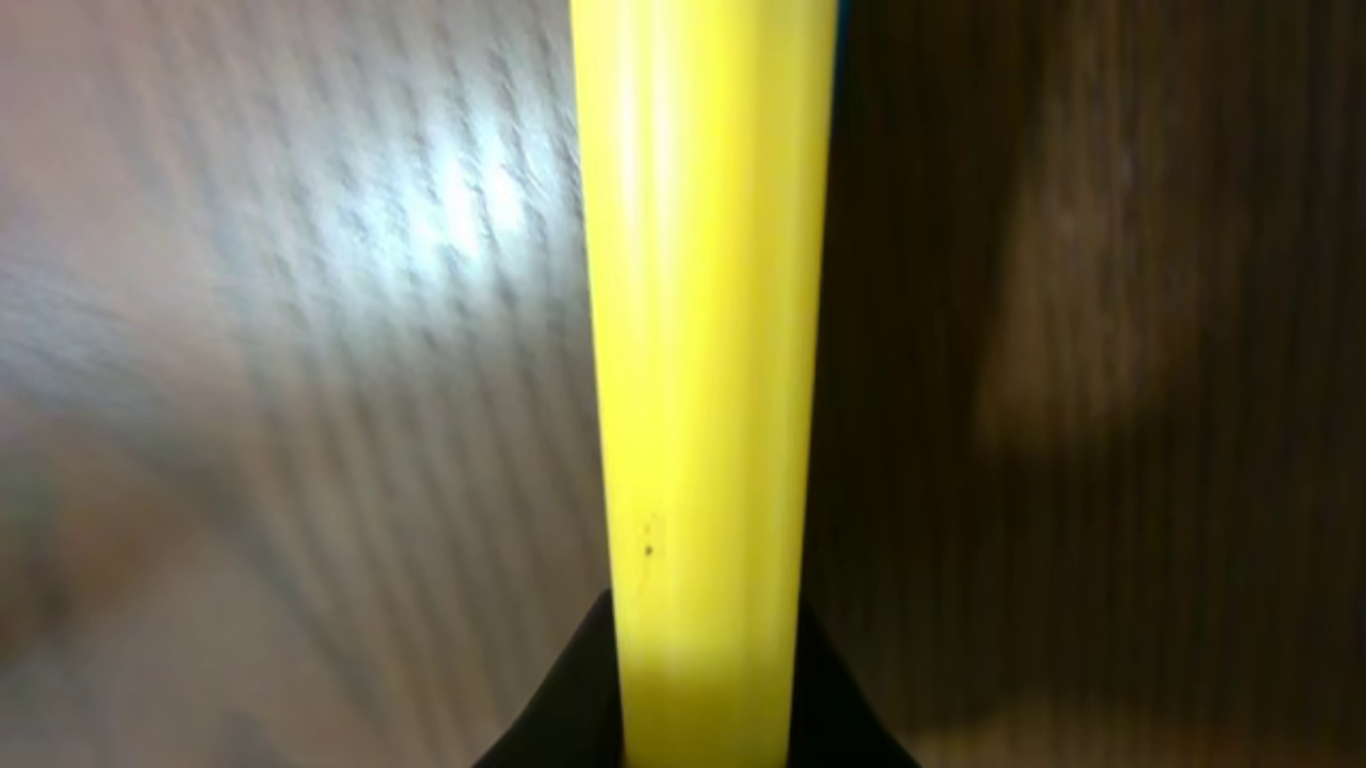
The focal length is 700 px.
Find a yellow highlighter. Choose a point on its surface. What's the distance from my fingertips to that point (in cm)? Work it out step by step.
Where the fingertips would meet: pixel (681, 630), depth ≈ 9.5 cm
Yellow highlighter: pixel (705, 73), depth ≈ 4.1 cm
Forward = object depth − fingertip depth = 4.1 − 9.5 = -5.4 cm
Right of the fingertips ≈ 0.2 cm
Down from the fingertips ≈ -5.2 cm
Distance = √(forward² + right² + down²) = √((-5.4)² + 0.2² + (-5.2)²) = 7.5 cm
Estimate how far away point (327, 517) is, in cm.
11.3
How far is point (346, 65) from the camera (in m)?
0.088
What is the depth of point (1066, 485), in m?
0.089
